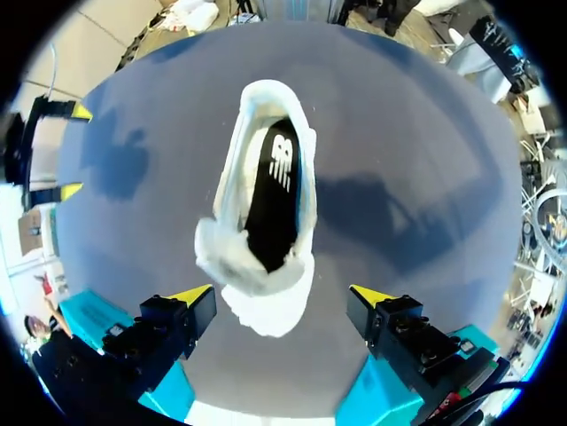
The distance between the lens and the spot at (346, 135) is 9.0 inches.
The camera depth at the insole @ (276, 190) is 7.7 inches.
The spot at (361, 327) is at a depth of 3.3 inches.
